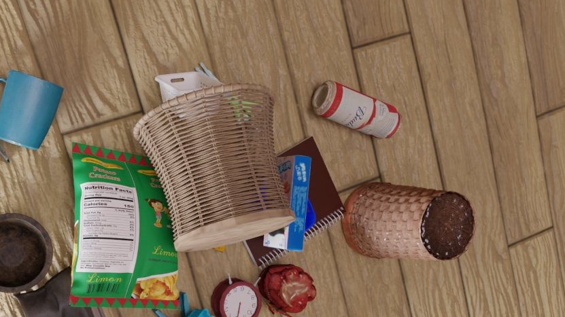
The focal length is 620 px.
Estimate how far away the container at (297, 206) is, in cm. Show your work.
Edges: (304, 175), (290, 234)
Actual size ≈ 10.8 cm
Size in the image = √((304 − 290)² + (234 − 175)²) = 61 px
Distance from the camera = focal length × actual size / size in the image = 620 × 10.8 / 61 = 109.8 cm
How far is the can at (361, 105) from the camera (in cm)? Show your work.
Edges: (313, 92), (398, 127)
Actual size ≈ 17.2 cm
Size in the image = √((398 − 313)² + (127 − 92)²) = 92 px
Distance from the camera = focal length × actual size / size in the image = 620 × 17.2 / 92 = 115.9 cm
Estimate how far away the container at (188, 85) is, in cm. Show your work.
Edges: (162, 101), (221, 82)
Actual size ≈ 10.2 cm
Size in the image = √((221 − 162)² + (101 − 82)²) = 62 px
Distance from the camera = focal length × actual size / size in the image = 620 × 10.2 / 62 = 102.0 cm
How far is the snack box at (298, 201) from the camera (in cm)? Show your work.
Edges: (293, 155), (282, 250)
Actual size ≈ 15.8 cm
Size in the image = √((293 − 282)² + (250 − 155)²) = 96 px
Distance from the camera = focal length × actual size / size in the image = 620 × 15.8 / 96 = 102.0 cm
